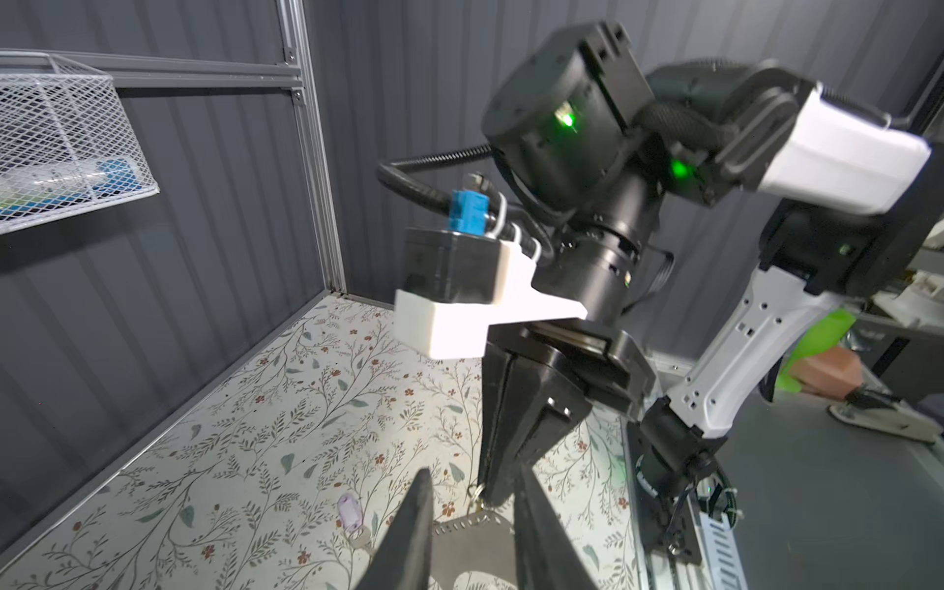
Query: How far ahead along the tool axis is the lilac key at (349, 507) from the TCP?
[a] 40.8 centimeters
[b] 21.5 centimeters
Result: [b]
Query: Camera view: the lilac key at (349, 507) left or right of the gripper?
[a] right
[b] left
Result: [b]
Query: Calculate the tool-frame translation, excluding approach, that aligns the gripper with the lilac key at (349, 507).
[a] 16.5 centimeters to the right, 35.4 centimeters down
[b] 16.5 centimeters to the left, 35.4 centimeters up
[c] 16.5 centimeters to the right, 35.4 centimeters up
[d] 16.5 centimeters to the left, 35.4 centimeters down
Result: [d]
